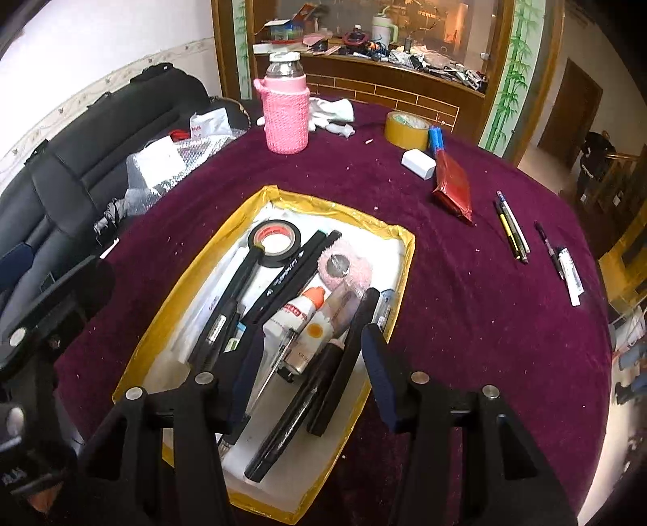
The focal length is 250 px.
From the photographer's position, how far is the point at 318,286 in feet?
0.788

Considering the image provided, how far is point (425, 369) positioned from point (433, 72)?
115.8 cm

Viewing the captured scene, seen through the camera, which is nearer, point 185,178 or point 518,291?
point 518,291

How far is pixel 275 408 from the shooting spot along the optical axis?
185 mm

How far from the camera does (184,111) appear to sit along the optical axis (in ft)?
3.204

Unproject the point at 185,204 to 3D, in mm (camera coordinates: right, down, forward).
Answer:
(-190, -94, 335)

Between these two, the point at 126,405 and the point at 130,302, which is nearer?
the point at 126,405

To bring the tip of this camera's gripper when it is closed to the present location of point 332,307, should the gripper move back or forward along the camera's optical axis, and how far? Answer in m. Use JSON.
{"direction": "forward", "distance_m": 0.091}

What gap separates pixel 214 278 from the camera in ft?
0.812

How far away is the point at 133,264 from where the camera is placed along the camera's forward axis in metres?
0.273

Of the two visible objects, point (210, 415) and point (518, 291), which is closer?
point (210, 415)

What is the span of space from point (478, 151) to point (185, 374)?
0.726 metres

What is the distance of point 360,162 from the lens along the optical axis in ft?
1.307

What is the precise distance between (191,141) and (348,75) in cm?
74.3

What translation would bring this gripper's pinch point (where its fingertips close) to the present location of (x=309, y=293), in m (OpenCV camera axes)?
(-0.002, -0.011, 0.102)

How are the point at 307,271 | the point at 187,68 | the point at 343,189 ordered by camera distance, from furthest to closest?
the point at 187,68, the point at 343,189, the point at 307,271

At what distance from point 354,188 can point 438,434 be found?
1.143 ft

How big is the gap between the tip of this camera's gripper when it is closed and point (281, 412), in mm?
105

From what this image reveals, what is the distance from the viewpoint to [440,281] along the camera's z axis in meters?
0.267

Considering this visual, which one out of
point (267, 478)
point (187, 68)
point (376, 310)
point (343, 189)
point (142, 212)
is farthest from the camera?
point (187, 68)

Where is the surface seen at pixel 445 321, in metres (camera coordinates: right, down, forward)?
(0.146, 0.061, 0.239)

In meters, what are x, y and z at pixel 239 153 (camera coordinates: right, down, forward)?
(-0.131, -0.205, 0.411)

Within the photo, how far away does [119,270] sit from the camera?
266mm

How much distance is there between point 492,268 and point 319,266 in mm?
246

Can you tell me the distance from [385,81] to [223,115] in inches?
28.23

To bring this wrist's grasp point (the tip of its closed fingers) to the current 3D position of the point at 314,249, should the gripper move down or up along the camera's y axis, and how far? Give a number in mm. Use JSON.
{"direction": "up", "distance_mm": 55}

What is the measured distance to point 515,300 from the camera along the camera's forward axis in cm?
25.1
